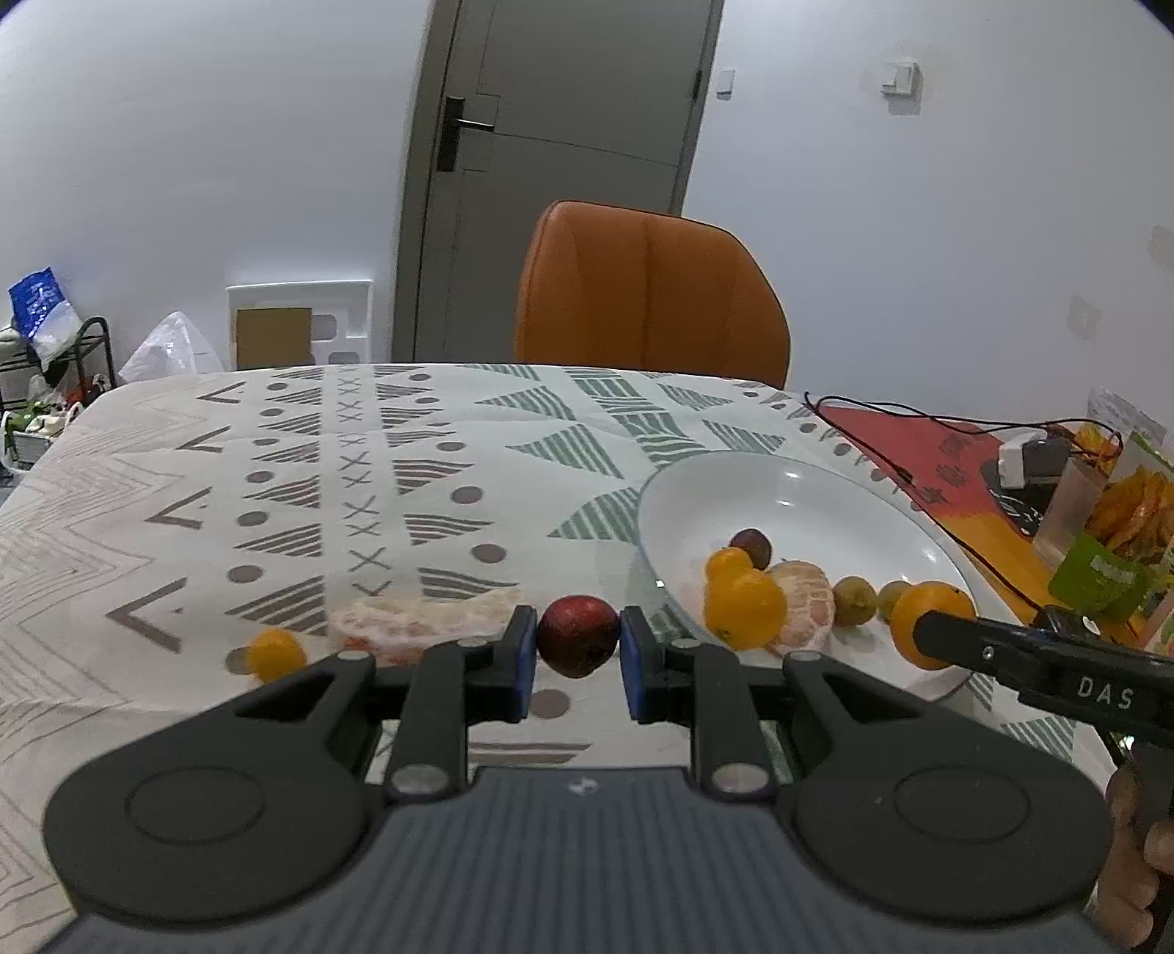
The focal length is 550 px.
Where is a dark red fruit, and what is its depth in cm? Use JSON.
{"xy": [576, 635], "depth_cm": 13.4}
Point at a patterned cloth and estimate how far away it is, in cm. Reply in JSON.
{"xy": [220, 499], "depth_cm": 26.7}
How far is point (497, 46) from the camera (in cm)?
117.2
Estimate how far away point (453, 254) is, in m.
1.504
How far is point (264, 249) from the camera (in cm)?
129.1
